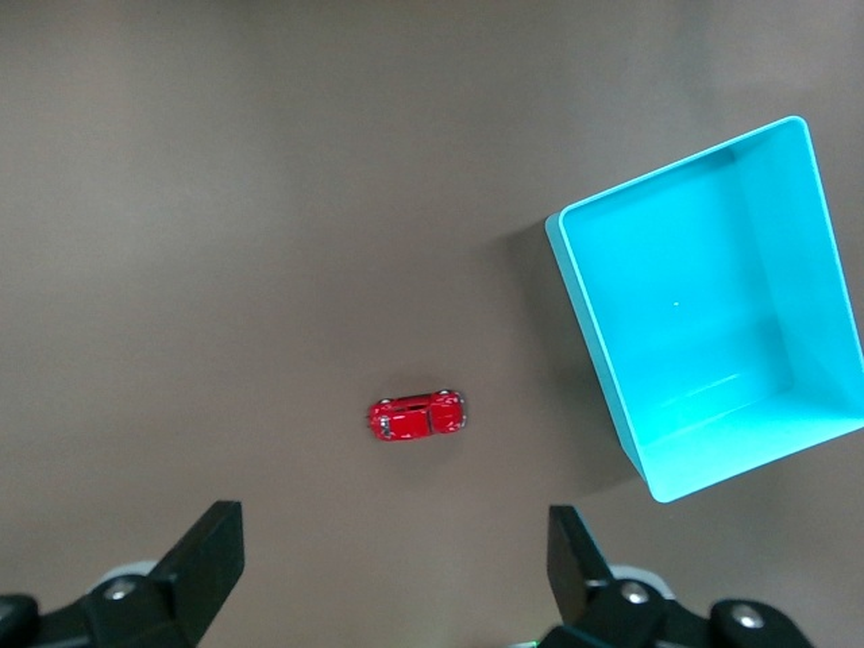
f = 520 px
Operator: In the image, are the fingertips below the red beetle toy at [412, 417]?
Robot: Yes.
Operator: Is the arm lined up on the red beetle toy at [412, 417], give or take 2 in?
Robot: no
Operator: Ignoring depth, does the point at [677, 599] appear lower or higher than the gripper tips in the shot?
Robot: In the shot, the point at [677, 599] appears lower than the gripper tips.
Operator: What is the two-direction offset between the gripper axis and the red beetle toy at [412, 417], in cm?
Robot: Go 0.8 cm left and 6.5 cm down.
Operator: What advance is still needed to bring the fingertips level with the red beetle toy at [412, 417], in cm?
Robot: Looks like 32.4 cm.
